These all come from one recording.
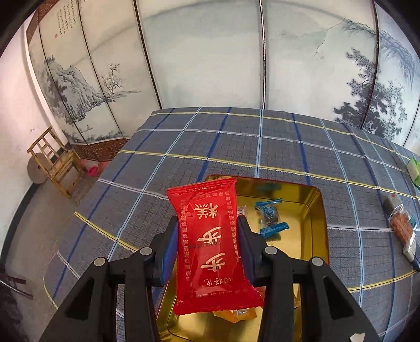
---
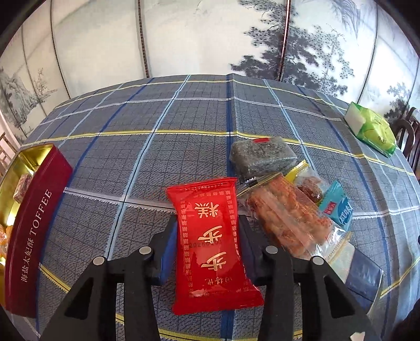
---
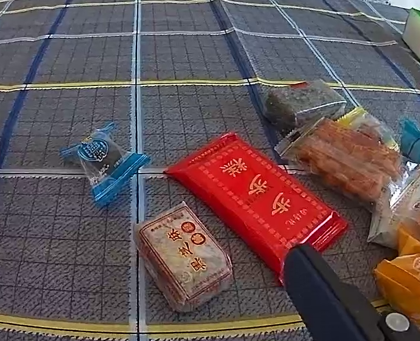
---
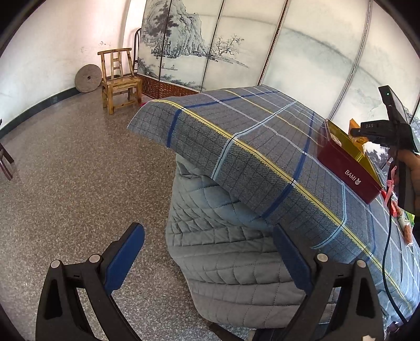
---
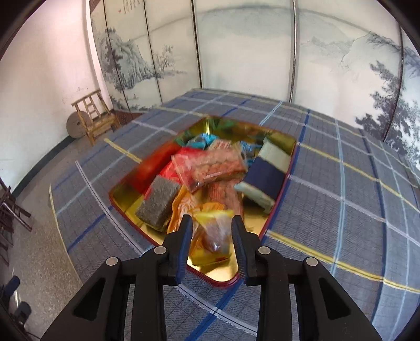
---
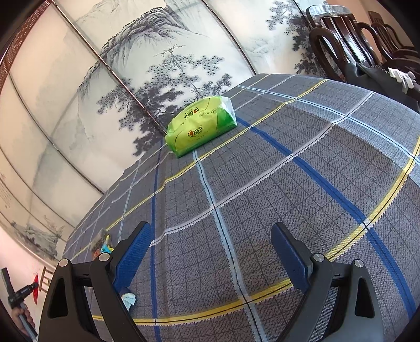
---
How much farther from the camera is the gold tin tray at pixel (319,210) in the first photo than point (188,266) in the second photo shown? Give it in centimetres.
9.3

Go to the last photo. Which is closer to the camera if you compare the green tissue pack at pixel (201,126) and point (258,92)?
green tissue pack at pixel (201,126)

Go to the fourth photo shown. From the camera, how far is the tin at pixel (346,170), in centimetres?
22.9

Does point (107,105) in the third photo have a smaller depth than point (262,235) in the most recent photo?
No

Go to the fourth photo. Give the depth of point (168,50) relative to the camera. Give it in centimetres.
111.8

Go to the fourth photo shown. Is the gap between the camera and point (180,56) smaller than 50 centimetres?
No

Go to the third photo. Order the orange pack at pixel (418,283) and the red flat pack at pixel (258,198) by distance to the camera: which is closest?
orange pack

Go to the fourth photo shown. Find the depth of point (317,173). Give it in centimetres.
22.6

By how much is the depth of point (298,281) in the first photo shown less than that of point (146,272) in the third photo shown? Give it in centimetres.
12.9

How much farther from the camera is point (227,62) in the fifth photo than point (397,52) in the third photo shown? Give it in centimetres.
22.3

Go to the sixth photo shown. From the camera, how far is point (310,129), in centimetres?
16.9

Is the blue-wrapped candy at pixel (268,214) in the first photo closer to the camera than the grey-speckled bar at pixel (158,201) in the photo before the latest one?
No

